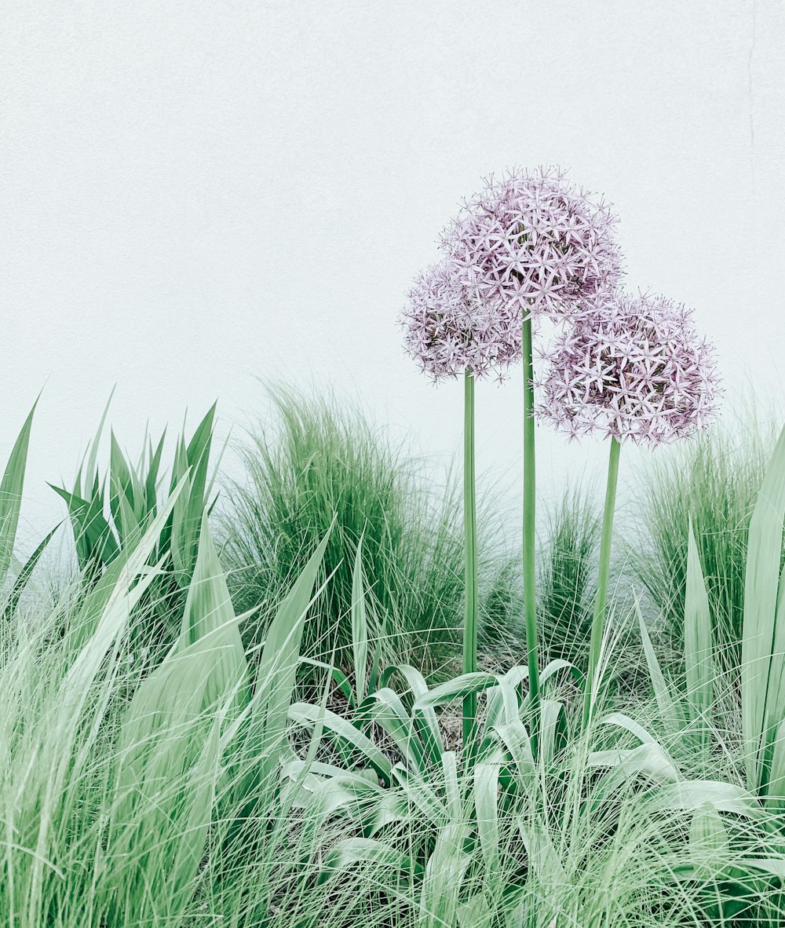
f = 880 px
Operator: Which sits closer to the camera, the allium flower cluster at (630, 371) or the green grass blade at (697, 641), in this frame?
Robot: the allium flower cluster
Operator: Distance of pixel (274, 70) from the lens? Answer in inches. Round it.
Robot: 73 in
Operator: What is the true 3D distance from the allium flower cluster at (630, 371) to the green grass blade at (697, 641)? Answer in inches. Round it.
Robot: 16 in
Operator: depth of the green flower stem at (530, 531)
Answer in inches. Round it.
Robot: 41 in
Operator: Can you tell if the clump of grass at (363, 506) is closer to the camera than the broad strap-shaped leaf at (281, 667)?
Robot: no
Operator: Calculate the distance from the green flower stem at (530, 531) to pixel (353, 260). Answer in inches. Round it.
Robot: 40 in
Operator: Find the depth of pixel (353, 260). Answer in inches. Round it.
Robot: 75 in
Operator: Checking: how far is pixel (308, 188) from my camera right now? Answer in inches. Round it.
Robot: 74 in
